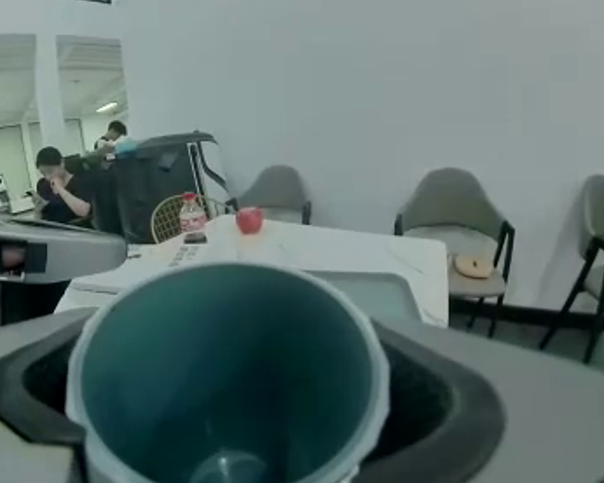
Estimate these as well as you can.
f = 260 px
Input: Give the depth of pixel [203, 28] relative to the camera. Roughly is fine.
Output: Estimated at 147 centimetres.
Input: the depth at pixel [198, 77]? Roughly is fine.
Output: I'd estimate 166 centimetres.
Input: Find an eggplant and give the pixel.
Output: I can't answer that: there isn't an eggplant in the photo.
Input: Which one is more distant from the lens: the bottle or pixel [147, 103]?
Output: Pixel [147, 103] sits farther back.
Input: Can you see the table? Return a boolean.
Output: true
Input: Is pixel [376, 267] further away from the camera than the apple? Return a boolean.
Output: false
